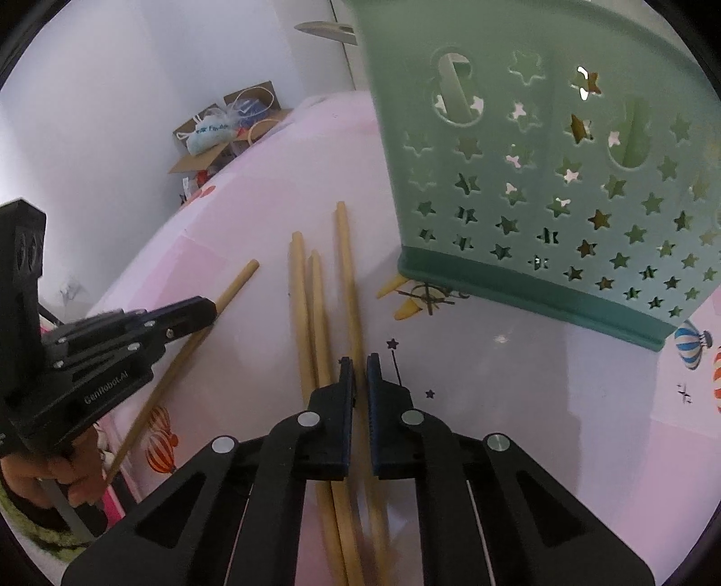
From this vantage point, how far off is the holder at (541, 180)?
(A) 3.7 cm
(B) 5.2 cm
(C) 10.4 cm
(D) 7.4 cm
D
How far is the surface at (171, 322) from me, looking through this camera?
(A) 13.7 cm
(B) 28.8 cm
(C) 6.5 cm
A
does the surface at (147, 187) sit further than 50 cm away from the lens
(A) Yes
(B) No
A
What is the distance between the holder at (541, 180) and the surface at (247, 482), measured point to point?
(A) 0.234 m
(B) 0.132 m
B
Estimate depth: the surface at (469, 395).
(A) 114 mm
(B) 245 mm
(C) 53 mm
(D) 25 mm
A
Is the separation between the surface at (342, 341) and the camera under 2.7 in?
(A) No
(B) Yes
A
